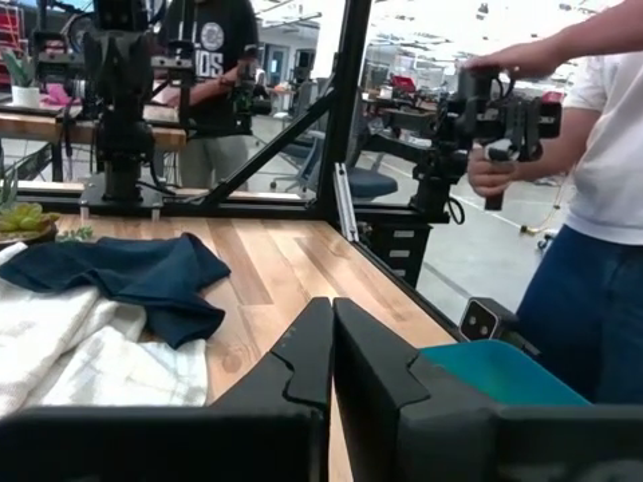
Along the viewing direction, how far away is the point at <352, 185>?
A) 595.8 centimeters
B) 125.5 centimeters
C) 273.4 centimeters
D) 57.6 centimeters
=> C
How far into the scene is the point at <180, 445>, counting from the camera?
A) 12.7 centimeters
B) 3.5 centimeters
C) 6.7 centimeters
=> B
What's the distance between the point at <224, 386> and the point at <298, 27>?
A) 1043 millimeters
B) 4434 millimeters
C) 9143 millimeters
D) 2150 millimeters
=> B
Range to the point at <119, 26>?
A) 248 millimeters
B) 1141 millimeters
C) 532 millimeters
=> C
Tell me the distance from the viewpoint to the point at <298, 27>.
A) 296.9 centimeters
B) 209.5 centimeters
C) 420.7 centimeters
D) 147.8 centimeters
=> C
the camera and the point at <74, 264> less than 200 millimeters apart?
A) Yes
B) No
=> B
